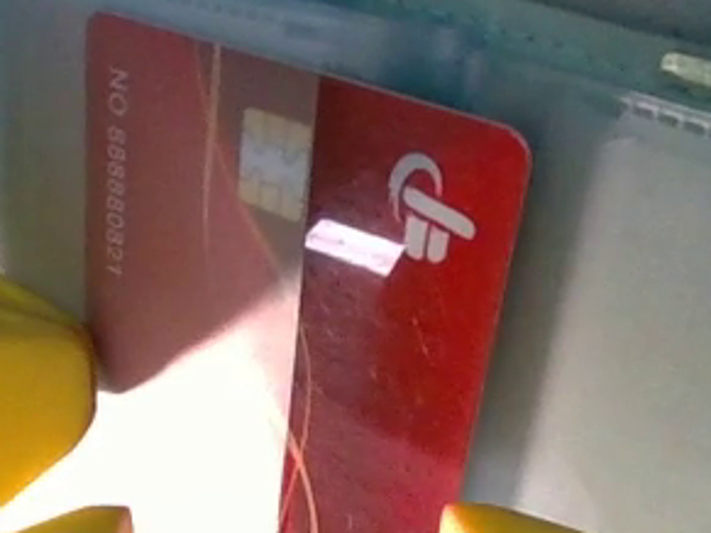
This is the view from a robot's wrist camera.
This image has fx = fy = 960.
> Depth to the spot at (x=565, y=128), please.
The camera is separated from the spot at (x=565, y=128) by 87mm.
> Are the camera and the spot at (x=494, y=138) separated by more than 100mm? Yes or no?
no
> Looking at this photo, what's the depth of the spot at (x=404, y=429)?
Along the camera's viewing axis, the spot at (x=404, y=429) is 104mm out.
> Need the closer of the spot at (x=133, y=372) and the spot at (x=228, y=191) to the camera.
Between the spot at (x=228, y=191) and the spot at (x=133, y=372), the nearer to the camera turns out to be the spot at (x=228, y=191).
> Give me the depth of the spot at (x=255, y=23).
The depth of the spot at (x=255, y=23) is 96mm.
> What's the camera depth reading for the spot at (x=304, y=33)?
Relative to the camera, the spot at (x=304, y=33) sits at a depth of 94mm.
